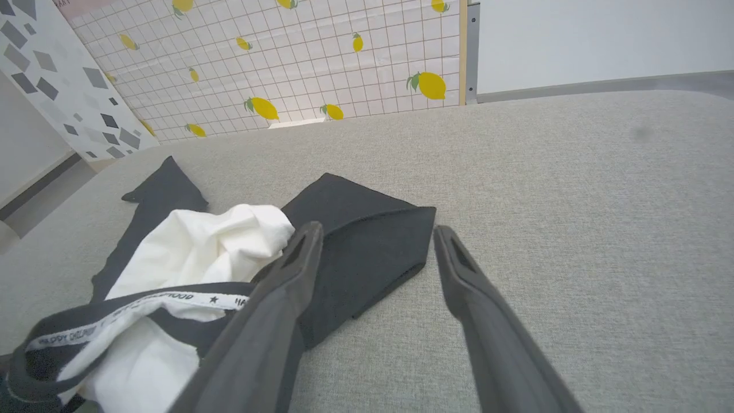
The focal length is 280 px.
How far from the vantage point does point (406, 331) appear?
19.7 centimetres

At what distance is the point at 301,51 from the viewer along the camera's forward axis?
85.9cm

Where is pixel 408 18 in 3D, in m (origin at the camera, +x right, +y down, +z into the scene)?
(0.109, -0.502, 0.756)

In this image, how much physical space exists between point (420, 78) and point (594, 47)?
0.56 m

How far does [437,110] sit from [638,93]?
0.831ft

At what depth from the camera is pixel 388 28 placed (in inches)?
30.68

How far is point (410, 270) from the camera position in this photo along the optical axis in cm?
22.0

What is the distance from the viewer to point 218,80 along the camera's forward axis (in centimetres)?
96.1

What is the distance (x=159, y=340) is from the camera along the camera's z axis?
0.16m

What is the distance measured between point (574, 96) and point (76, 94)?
163.1cm

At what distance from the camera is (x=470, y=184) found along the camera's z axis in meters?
0.28

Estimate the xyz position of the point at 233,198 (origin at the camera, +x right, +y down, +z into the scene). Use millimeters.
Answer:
(-162, -8, 340)

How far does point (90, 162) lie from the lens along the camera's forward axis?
136.7 cm

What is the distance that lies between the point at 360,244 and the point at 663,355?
0.20 metres

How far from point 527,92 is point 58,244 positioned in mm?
1247

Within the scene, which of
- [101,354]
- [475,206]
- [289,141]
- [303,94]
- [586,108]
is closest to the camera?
[101,354]

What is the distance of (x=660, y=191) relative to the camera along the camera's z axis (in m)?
0.23

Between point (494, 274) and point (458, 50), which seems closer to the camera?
point (494, 274)

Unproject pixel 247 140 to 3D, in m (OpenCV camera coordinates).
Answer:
(-0.201, -0.107, 0.471)

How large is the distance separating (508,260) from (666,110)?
11.60 inches

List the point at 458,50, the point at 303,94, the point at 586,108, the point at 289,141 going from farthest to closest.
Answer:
the point at 303,94, the point at 458,50, the point at 289,141, the point at 586,108

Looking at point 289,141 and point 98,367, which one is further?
point 289,141

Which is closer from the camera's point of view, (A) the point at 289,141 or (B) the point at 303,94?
(A) the point at 289,141
